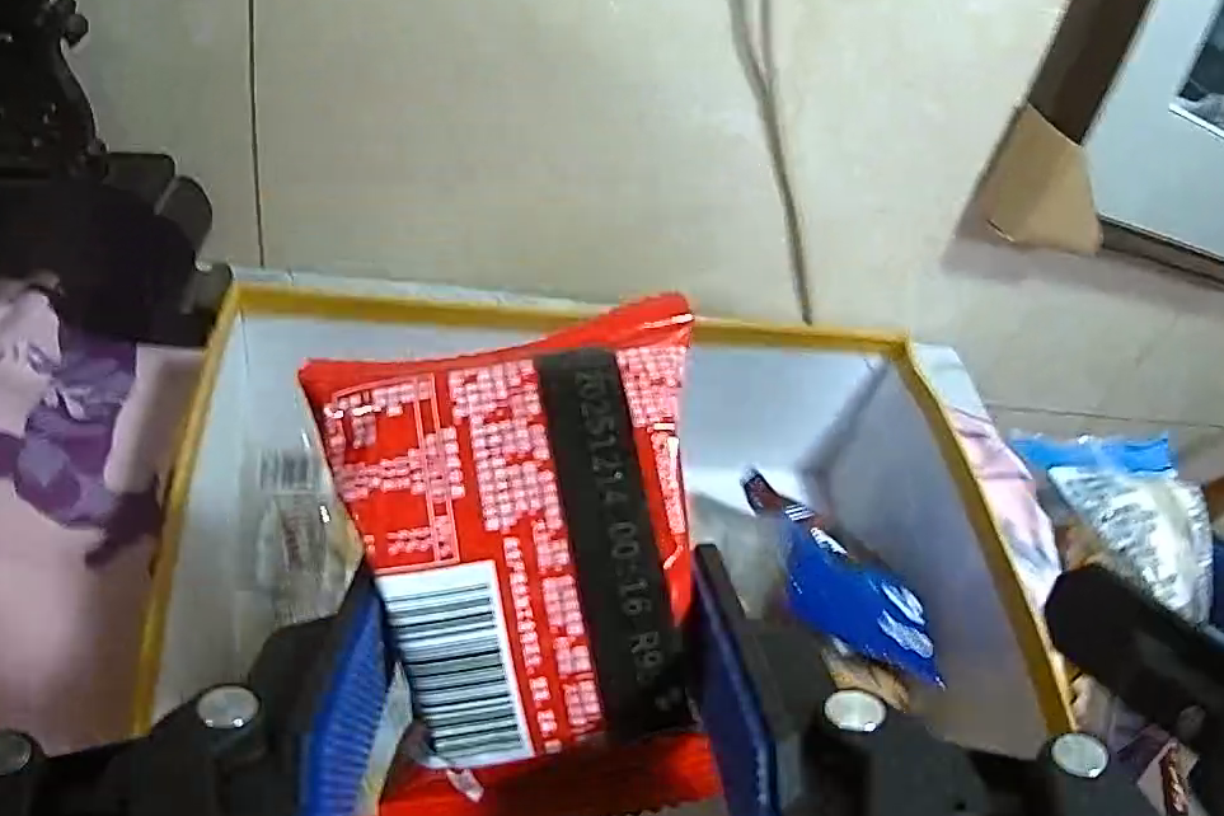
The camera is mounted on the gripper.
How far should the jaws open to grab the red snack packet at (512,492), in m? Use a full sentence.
From the image, the width of the red snack packet at (512,492) is estimated at 0.045 m.
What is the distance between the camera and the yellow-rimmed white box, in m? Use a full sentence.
The camera's distance to the yellow-rimmed white box comes out to 0.400 m.
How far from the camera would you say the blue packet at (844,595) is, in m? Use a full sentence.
In this image, the depth of the blue packet at (844,595) is roughly 0.298 m.
